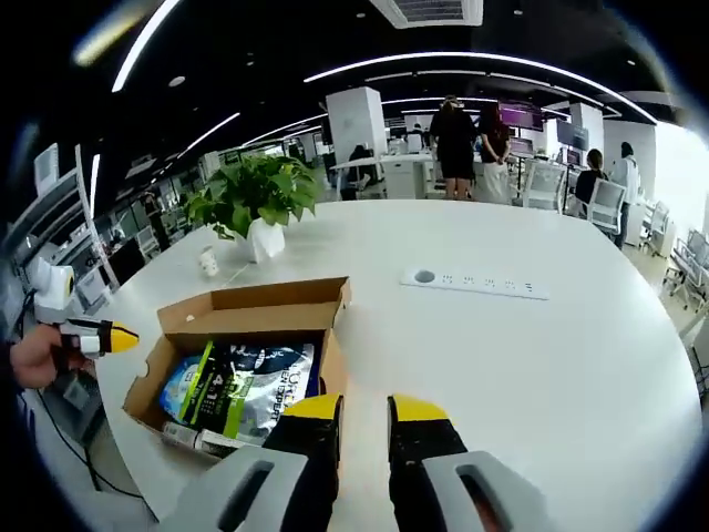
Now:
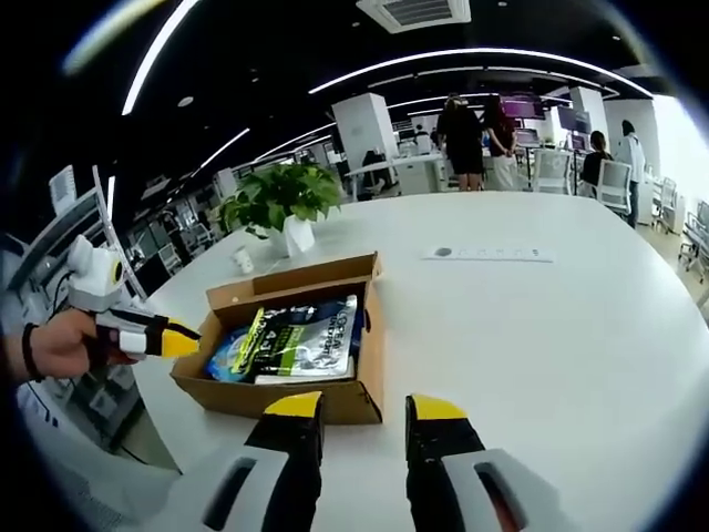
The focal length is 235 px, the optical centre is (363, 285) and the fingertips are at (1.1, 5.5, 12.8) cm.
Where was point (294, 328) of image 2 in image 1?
[242, 376]
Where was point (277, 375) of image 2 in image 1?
[223, 433]
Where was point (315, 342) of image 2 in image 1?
[263, 398]
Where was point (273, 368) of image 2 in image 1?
[219, 423]
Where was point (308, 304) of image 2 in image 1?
[260, 348]
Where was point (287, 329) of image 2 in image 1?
[235, 377]
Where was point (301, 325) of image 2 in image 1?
[250, 374]
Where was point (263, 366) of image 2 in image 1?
[209, 418]
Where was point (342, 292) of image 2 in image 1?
[299, 338]
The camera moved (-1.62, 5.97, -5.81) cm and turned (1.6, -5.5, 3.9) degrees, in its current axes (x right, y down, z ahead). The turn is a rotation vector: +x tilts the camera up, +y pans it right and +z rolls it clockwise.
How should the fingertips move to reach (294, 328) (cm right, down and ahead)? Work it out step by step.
Match in image 1: (242, 376)
Lens distortion: too large to triangulate
Depth by eye ≈ 28.6 cm
Right of the camera ≈ -8.9 cm
Down from the camera ≈ 5.4 cm
From the fingertips = (right, down, depth) - fingertips = (-8.9, 5.4, 28.6) - (1.1, 5.5, 12.8) = (-10.0, -0.1, 15.8) cm
Would closing now pinch that exact spot? no
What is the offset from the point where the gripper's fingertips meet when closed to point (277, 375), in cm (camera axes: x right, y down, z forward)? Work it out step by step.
Match in image 1: (223, 433)
Lens distortion: too large to triangulate
Depth by eye ≈ 23.1 cm
Right of the camera ≈ -9.4 cm
Down from the camera ≈ 9.7 cm
From the fingertips = (right, down, depth) - fingertips = (-9.4, 9.7, 23.1) - (1.1, 5.5, 12.8) = (-10.5, 4.2, 10.3) cm
Would closing now pinch that exact spot? no
